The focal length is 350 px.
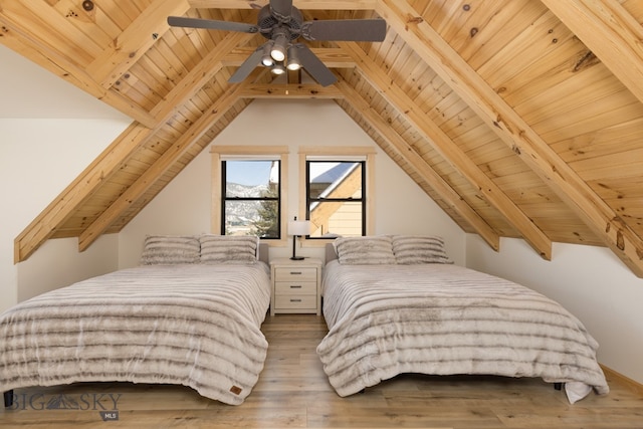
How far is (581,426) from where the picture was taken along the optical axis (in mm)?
1769

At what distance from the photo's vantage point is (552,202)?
2449 millimetres

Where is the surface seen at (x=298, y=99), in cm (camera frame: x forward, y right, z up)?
(421, -27, 138)

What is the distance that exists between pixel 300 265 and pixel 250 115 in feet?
6.28

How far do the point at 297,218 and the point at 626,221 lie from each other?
2994mm

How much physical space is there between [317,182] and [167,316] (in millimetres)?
2723

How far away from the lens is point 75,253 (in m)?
3.44

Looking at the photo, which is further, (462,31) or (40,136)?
(40,136)

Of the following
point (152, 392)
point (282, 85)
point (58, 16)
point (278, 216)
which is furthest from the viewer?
point (278, 216)

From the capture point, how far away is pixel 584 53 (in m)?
1.50

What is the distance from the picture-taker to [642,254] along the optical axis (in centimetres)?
201

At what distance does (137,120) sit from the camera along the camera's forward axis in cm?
246

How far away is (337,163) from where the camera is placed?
4.36m

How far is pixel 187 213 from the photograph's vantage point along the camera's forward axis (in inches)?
165

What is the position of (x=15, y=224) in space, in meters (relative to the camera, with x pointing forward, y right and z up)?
(2.66, -2.32, -0.08)

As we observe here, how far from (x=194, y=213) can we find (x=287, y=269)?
140cm

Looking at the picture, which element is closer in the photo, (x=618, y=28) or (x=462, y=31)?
(x=618, y=28)

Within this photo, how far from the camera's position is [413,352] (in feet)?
6.58

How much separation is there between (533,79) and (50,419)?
9.94 feet

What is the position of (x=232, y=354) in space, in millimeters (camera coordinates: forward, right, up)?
(1938, -492, -773)

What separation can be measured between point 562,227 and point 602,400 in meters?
1.15

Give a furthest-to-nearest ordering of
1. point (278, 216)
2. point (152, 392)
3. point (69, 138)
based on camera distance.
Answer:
point (278, 216), point (69, 138), point (152, 392)

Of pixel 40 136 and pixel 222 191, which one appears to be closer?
pixel 40 136
